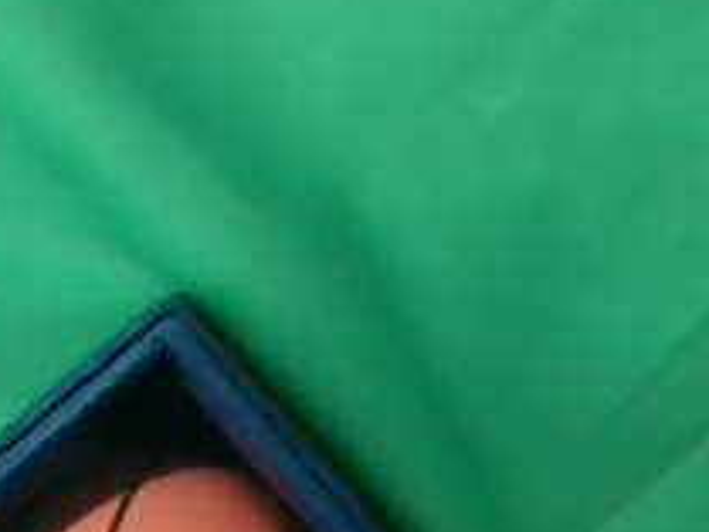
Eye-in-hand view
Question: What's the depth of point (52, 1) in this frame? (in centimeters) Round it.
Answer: 30 centimeters or so.

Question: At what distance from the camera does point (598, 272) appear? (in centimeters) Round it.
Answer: Looks like 31 centimeters.

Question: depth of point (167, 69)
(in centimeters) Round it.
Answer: It's roughly 30 centimeters from the lens.

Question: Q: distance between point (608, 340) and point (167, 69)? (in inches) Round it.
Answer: Straight line: 4 inches.

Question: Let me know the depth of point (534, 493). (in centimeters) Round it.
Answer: About 31 centimeters from the camera.

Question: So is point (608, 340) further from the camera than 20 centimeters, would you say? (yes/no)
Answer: Yes

